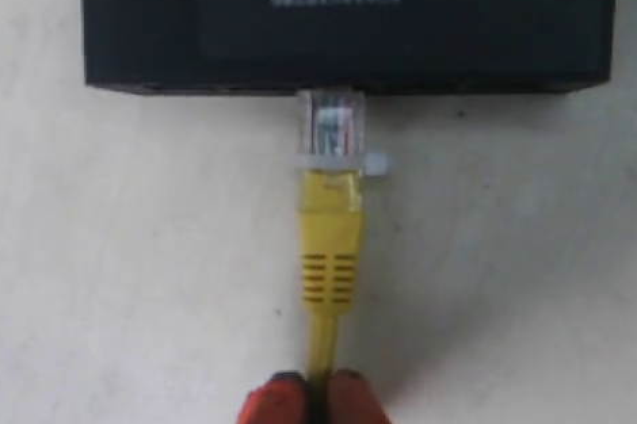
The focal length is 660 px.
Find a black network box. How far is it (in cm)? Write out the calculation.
Location: (182, 20)
Edge pixels: (84, 20), (613, 20)
Size in the image = 613 − 84 = 529 px
Real size ≈ 7.5 cm
Distance from the camera = focal length × real size / size in the image = 660 × 7.5 / 529 = 9.4 cm
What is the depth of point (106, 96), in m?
0.131
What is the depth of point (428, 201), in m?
0.126
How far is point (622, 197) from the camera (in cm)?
12.2
